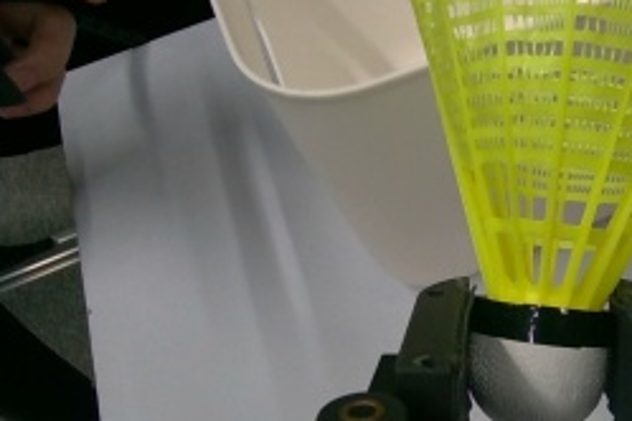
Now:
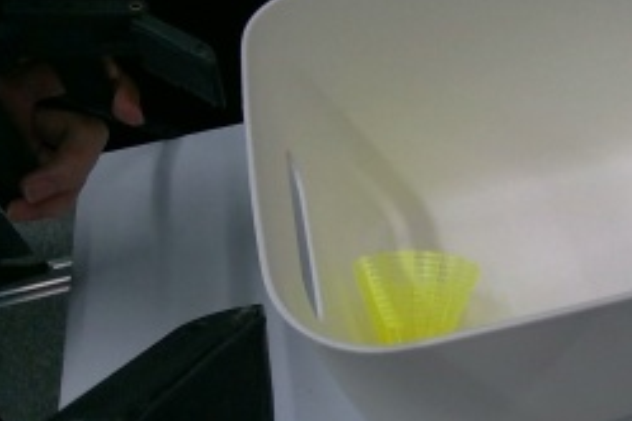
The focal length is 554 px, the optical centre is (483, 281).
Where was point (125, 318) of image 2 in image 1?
[129, 211]
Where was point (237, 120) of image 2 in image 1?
[200, 23]
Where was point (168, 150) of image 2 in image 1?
[138, 57]
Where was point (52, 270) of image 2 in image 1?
[56, 244]
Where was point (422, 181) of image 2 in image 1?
[387, 41]
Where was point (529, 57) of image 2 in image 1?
out of view
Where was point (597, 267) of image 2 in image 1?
hidden
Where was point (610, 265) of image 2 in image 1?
hidden
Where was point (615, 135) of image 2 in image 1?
out of view
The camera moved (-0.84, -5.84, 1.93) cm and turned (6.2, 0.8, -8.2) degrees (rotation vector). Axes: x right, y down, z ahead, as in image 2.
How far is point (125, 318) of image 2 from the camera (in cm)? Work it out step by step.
Match in image 1: (129, 211)
Lens distortion: small
Without the rotation = (129, 211) rotated by (-6.2, -0.8, 8.2) degrees = (132, 221)
Shift in y = 221 − 318 = -97 px
Pixels from centre = 221 − 281 = -60 px
Depth = (focal length × move down − pixels from centre × move ahead) ÷ shift = (554 × (-5.84) − (-60) × 1.93) ÷ (-97) = (-3235.36 − (-115.8)) ÷ (-97) = -3119.56 ÷ (-97) = 32.2 cm
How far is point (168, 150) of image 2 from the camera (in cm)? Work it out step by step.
Match in image 1: (138, 57)
Lens distortion: small
Without the rotation = (138, 57) rotated by (-6.2, -0.8, 8.2) degrees = (172, 77)
Shift in y = 77 − 150 = -73 px
Pixels from centre = 77 − 281 = -204 px
Depth = (focal length × move down − pixels from centre × move ahead) ÷ shift = (554 × (-5.84) − (-204) × 1.93) ÷ (-73) = (-3235.36 − (-393.72)) ÷ (-73) = -2841.64 ÷ (-73) = 38.9 cm
